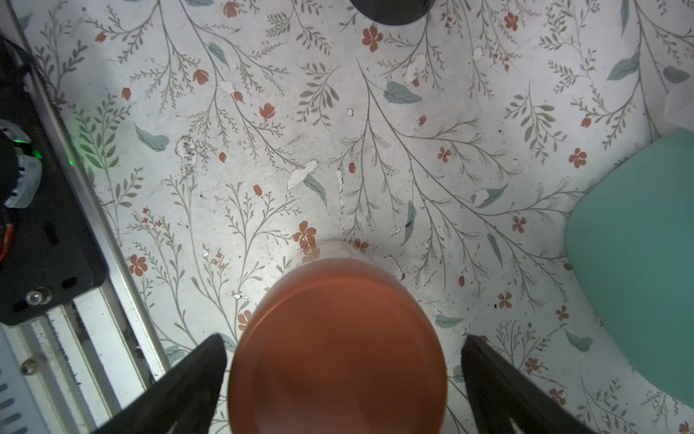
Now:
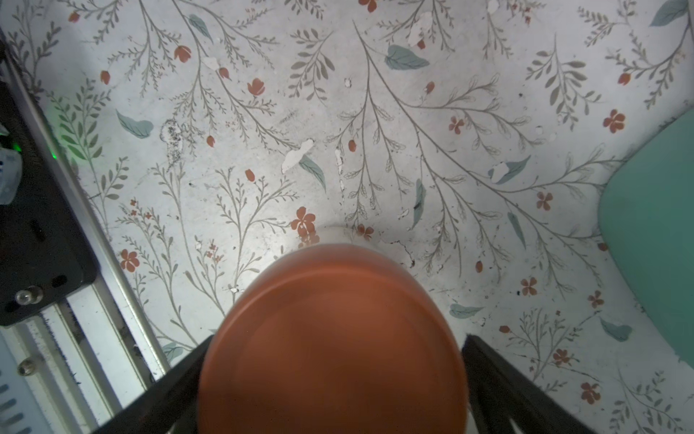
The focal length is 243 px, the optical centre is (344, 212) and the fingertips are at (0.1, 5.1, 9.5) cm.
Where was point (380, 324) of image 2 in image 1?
[380, 326]
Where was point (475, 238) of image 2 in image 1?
[458, 255]
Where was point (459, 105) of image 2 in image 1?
[447, 137]
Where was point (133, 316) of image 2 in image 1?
[138, 319]
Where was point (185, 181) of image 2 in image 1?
[196, 192]
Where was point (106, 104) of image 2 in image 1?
[125, 118]
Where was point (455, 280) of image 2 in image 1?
[440, 293]
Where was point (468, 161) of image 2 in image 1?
[454, 186]
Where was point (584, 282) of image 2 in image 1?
[552, 297]
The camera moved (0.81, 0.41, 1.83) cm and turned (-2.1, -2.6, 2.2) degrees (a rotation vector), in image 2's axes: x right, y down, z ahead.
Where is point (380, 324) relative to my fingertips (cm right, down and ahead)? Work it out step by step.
In image 1: (380, 326)
Lens distortion: small, but non-square pixels can throw off triangulation
Estimated depth: about 7.0 cm
Right of the camera: about 1.1 cm
Down from the camera: about 3.0 cm
From the fingertips = (right, down, depth) - fingertips = (1.1, 3.0, 7.0) - (0.1, 5.1, 9.5) = (1.0, -2.1, -2.5) cm
Would closing now pinch that exact spot? no
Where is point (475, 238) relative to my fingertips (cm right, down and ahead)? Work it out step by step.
In image 1: (458, 255)
Lens distortion: small
With the camera's turn undone = (458, 255) rotated by (2.1, 2.6, -2.2) degrees = (473, 242)
Shift in y = 242 - 238 = 4 px, too small to triangulate
Estimated depth: about 18.6 cm
Right of the camera = (x - centre x) * depth / focal length = (475 - 344) * 18.6 / 243 = 10.0 cm
Down from the camera = (y - centre y) * depth / focal length = (238 - 212) * 18.6 / 243 = 2.0 cm
From the fingertips = (right, down, depth) - fingertips = (10.0, 2.0, 18.6) - (0.1, 5.1, 9.5) = (9.9, -3.1, 9.1) cm
Would closing now pinch that exact spot? no
